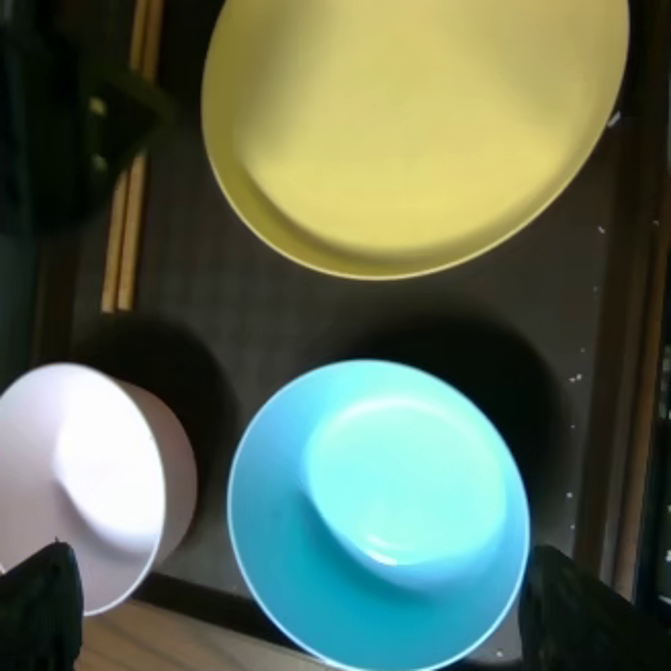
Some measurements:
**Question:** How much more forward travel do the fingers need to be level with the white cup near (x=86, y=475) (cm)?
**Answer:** 23.3 cm.

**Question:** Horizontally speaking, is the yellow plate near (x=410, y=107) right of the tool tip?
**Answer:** Yes.

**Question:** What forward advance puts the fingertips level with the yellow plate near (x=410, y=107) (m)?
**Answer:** 0.244 m.

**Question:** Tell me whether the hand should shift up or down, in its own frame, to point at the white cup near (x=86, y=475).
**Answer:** Down.

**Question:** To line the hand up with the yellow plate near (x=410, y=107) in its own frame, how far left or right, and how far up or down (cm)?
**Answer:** 5.1 cm right, 5.1 cm up.

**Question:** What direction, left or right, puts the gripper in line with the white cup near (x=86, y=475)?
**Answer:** Left.

